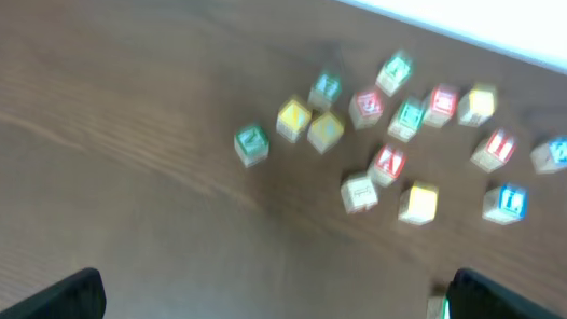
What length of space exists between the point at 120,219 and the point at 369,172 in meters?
0.289

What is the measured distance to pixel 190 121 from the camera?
1.413 ft

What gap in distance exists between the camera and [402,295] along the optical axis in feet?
1.254

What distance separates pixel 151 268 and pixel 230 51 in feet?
0.964

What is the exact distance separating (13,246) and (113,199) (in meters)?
0.108

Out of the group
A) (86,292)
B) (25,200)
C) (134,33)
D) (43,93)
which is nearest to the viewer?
(86,292)

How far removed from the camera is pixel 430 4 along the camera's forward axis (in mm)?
507

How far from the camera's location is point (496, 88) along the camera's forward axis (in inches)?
19.82

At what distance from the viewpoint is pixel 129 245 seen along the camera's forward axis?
14.49 inches

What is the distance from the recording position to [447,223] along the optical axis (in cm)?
41.9

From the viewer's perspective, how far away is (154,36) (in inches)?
18.57

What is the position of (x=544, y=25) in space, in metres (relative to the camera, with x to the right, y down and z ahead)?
(0.355, -0.182, 0.484)

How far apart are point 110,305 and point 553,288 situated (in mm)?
489

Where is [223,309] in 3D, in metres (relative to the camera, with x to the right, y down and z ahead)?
(-0.062, 0.155, 0.356)

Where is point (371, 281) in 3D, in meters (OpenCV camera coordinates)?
(0.096, 0.134, 0.384)

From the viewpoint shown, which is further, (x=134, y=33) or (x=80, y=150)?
(x=134, y=33)

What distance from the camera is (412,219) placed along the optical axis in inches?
15.93

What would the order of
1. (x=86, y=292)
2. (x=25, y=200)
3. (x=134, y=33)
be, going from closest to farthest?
(x=86, y=292), (x=25, y=200), (x=134, y=33)

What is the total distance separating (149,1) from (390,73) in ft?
1.148

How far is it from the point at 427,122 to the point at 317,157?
16.0cm

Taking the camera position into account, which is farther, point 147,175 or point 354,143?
point 354,143

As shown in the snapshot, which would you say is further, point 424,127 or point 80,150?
point 424,127

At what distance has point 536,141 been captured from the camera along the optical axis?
0.477 m
